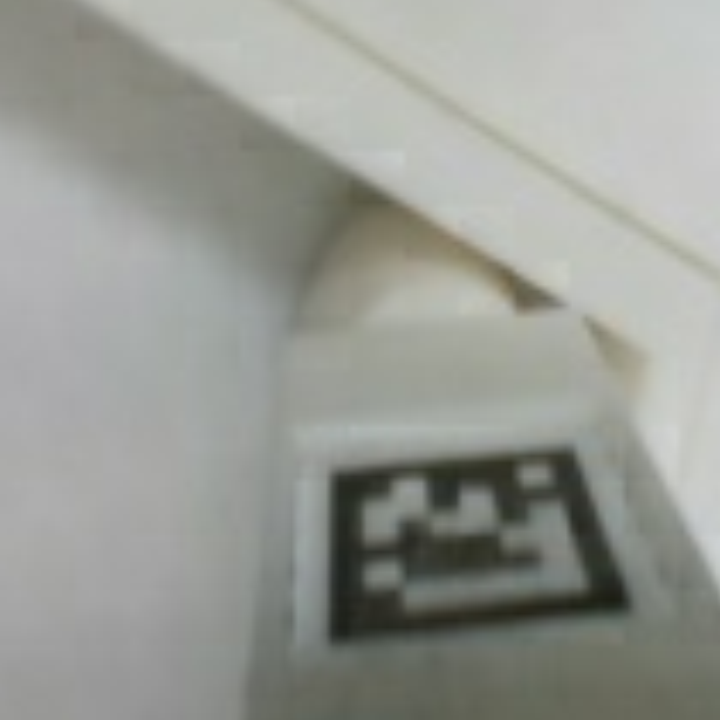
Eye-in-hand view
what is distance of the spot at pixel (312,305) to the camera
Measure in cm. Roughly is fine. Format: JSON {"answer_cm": 13}
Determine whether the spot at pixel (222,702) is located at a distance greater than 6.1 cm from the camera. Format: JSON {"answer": true}
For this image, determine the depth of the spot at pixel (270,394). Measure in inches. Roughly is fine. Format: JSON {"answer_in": 6}
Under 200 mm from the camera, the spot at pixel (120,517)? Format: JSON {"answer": true}
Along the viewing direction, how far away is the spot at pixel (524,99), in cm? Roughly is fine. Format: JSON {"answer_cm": 12}
